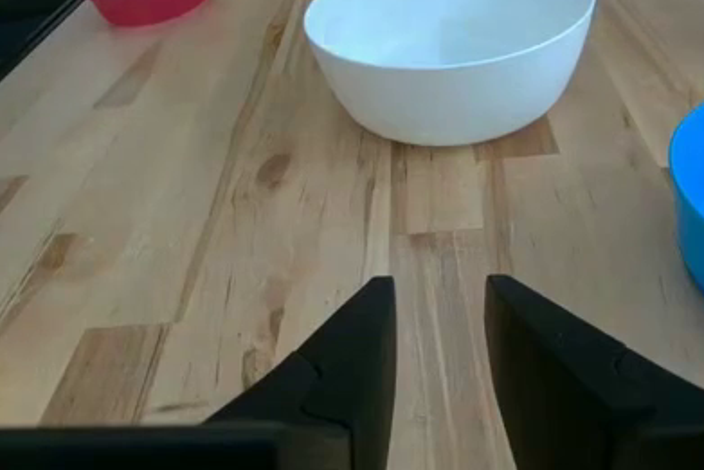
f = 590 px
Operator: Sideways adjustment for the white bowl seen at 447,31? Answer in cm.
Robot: 3.1 cm to the right
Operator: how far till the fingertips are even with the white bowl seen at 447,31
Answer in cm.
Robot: about 31.7 cm
